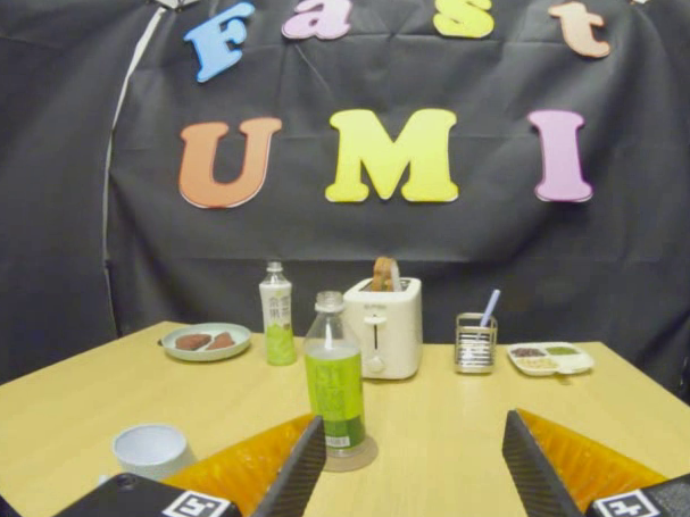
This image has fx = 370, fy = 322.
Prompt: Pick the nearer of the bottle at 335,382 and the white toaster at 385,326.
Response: The bottle is closest.

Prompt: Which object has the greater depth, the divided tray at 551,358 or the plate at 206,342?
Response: The farther one is the plate.

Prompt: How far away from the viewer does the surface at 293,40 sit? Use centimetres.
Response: Somewhere near 93.3 centimetres.

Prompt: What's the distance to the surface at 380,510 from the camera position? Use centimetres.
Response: It's about 26.6 centimetres away.

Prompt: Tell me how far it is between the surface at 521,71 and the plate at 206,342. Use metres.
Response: About 1.093 metres.

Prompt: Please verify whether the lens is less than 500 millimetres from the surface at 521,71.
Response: No.

